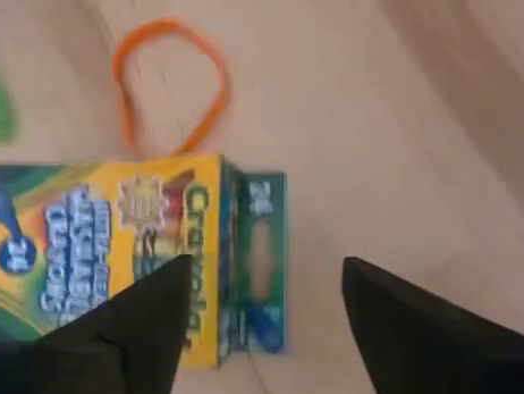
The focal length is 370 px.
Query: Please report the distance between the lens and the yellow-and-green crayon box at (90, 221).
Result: 5.2 in
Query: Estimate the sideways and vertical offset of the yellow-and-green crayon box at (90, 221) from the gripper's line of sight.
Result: left: 2.5 in, then up: 0.2 in
